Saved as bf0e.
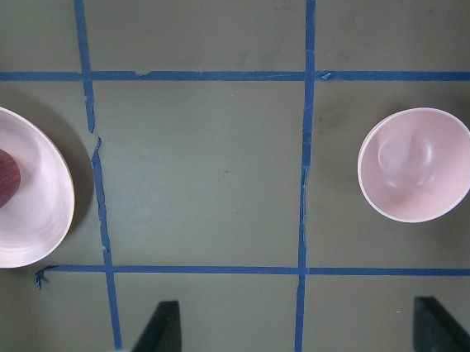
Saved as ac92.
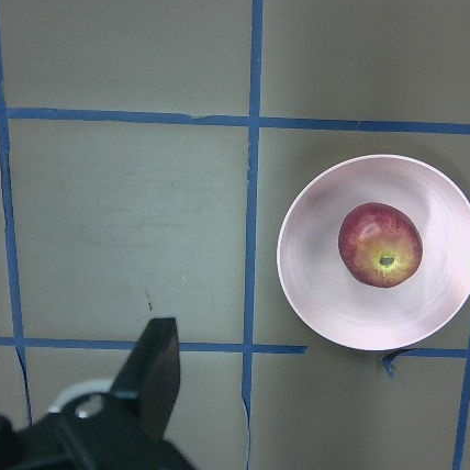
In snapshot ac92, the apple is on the right.
